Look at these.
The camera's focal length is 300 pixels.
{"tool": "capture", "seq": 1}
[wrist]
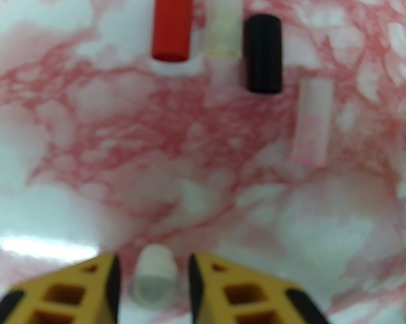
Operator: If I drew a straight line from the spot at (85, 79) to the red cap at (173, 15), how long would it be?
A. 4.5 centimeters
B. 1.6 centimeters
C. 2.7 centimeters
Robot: A. 4.5 centimeters
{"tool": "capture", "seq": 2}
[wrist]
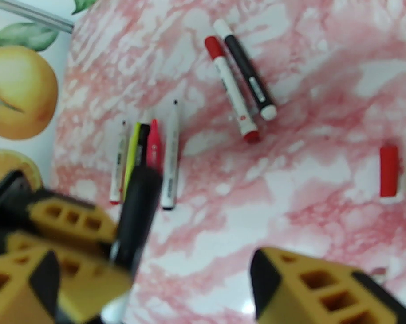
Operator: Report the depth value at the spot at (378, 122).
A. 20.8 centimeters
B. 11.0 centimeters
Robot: A. 20.8 centimeters
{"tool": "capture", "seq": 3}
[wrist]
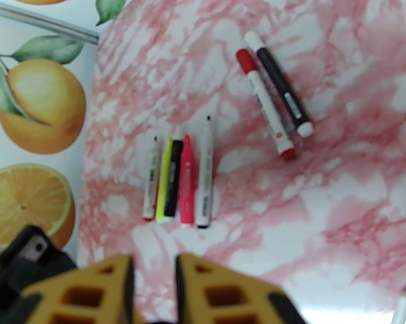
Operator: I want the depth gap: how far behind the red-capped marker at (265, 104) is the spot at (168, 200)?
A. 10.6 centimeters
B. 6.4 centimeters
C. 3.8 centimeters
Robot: A. 10.6 centimeters
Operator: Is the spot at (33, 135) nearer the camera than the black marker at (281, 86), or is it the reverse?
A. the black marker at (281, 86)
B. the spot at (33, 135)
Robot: A. the black marker at (281, 86)
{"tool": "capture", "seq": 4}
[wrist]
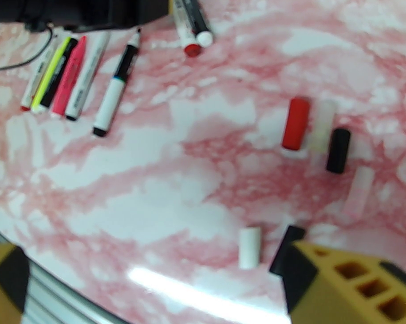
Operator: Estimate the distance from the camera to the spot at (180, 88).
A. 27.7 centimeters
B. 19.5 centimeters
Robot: A. 27.7 centimeters
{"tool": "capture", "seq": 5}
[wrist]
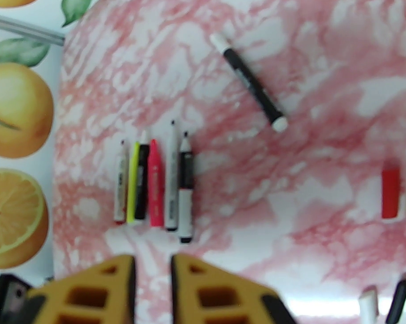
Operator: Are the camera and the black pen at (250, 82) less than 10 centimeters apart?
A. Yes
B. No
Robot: B. No
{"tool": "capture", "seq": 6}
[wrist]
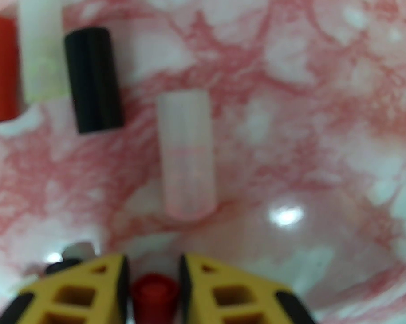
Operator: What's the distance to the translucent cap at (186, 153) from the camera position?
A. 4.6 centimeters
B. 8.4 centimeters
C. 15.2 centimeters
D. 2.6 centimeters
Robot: B. 8.4 centimeters
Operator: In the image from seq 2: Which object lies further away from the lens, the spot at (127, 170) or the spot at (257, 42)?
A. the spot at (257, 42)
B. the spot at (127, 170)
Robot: B. the spot at (127, 170)
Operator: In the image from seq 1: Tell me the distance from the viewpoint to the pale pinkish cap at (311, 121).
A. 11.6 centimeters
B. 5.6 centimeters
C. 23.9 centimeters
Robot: A. 11.6 centimeters
